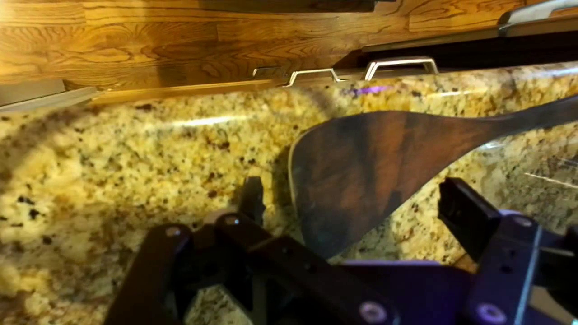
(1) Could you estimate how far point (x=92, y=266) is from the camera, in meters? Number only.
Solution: 0.161
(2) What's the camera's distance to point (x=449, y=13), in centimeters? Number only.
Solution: 130.7
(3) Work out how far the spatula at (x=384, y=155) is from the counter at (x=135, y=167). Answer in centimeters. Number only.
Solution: 12.9
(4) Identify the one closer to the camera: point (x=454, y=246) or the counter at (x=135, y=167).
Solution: counter at (x=135, y=167)
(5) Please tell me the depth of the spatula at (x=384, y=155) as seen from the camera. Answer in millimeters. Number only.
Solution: 184
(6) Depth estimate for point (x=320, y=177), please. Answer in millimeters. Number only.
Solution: 162
